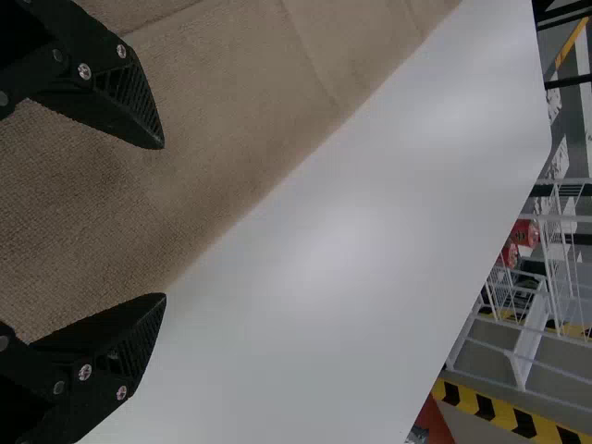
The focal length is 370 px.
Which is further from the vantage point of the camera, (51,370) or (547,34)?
(547,34)

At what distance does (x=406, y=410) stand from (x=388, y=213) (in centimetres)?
26.6

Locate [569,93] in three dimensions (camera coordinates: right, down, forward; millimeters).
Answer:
(3038, -1427, 4074)

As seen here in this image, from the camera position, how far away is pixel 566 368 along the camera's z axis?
1.906 metres

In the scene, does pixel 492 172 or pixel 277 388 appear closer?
pixel 277 388

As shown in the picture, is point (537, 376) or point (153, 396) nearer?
point (153, 396)

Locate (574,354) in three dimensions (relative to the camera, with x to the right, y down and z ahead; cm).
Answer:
(148.5, 73.2, 195.1)

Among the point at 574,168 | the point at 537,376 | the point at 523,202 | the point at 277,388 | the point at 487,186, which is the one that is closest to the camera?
the point at 277,388

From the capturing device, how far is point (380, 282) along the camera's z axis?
1.423 feet

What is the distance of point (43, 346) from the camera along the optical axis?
0.366 ft

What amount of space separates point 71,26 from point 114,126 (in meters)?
0.044

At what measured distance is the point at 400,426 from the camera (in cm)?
47.1

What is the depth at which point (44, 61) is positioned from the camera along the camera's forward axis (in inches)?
4.27

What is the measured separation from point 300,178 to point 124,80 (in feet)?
0.707

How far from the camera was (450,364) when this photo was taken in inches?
85.38

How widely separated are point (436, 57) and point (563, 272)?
2203mm

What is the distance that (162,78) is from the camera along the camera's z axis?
0.244 meters

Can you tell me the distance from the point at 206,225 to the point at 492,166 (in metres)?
0.575

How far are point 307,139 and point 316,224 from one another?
0.280 feet

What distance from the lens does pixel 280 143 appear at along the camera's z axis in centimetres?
30.7

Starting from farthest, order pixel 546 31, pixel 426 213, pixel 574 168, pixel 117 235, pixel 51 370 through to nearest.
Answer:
pixel 574 168, pixel 546 31, pixel 426 213, pixel 117 235, pixel 51 370

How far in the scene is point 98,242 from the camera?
21.9 centimetres

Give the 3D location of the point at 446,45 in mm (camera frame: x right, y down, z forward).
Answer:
(212, -253, 524)
